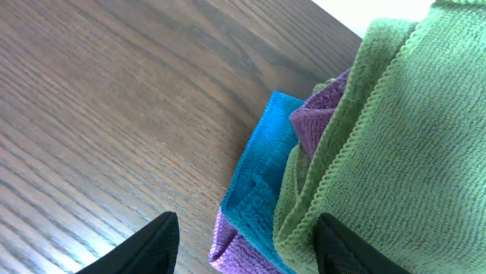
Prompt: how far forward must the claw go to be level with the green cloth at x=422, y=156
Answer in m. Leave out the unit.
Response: 0.018

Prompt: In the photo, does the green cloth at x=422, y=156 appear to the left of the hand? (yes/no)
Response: No

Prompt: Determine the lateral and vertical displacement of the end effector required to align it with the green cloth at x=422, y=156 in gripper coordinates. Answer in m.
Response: right: 0.075, then up: 0.020

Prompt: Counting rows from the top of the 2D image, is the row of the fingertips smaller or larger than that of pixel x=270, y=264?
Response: Smaller

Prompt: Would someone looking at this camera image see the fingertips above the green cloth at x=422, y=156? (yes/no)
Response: No

